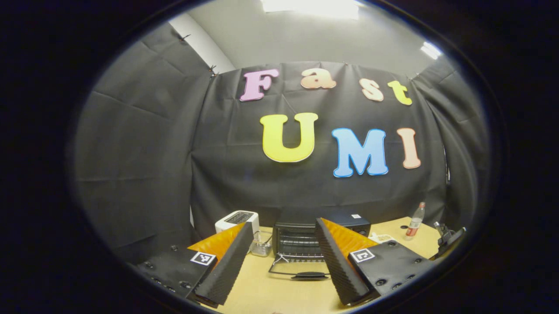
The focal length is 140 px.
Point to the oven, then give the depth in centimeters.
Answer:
(300, 240), 51.0 centimeters

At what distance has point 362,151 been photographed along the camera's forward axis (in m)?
0.72

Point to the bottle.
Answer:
(415, 224)

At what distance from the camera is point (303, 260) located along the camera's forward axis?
402mm

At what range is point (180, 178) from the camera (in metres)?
0.72

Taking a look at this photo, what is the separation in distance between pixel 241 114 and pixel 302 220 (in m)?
0.83

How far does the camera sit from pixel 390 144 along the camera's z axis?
68.7cm

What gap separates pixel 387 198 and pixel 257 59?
2659mm

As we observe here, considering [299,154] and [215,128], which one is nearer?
[299,154]

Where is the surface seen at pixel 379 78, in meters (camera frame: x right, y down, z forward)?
(0.851, -0.793, 0.754)

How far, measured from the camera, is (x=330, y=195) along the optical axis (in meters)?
0.72

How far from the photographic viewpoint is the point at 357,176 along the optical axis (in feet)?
2.32

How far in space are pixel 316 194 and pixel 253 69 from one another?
125.3 cm

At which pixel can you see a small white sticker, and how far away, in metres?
[356, 216], 0.457 metres

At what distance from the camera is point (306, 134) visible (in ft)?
2.60

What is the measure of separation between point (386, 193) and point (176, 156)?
133.5cm

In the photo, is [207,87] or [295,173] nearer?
[295,173]

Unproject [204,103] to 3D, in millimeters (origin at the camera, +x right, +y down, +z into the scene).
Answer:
(-640, -548, 979)

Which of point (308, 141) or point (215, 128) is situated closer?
point (308, 141)

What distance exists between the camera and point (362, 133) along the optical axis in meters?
0.74
